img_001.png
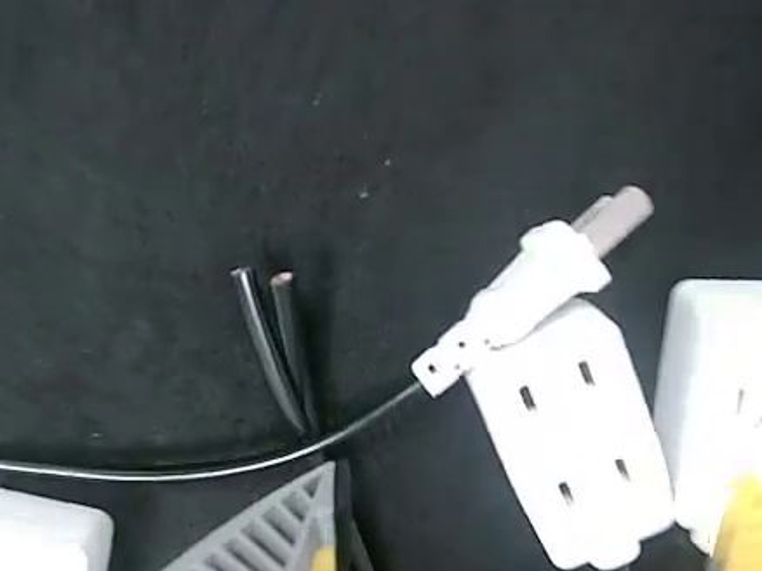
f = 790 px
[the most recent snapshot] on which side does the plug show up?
right

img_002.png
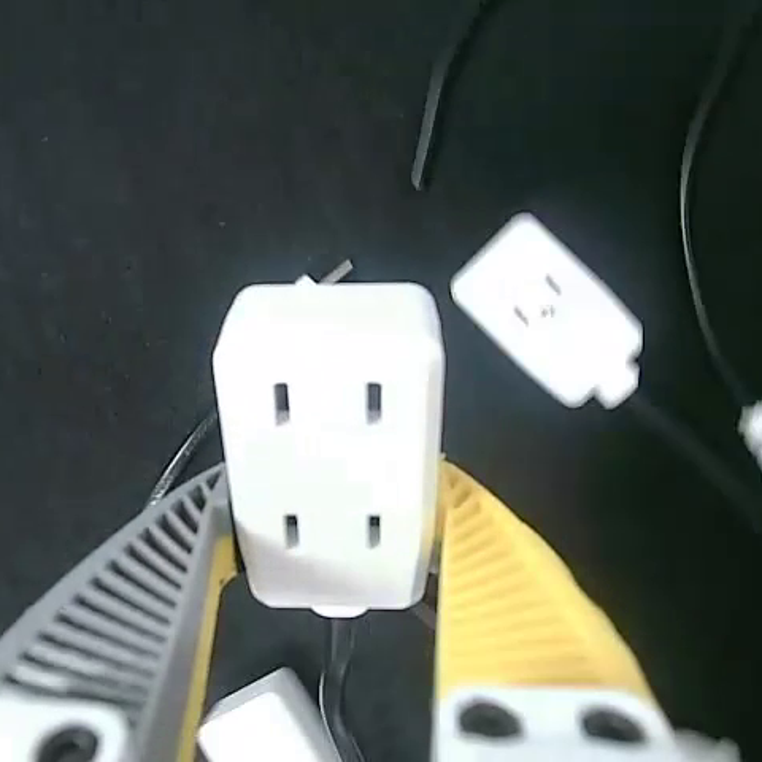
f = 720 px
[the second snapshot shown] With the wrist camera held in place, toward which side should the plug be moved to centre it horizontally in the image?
left

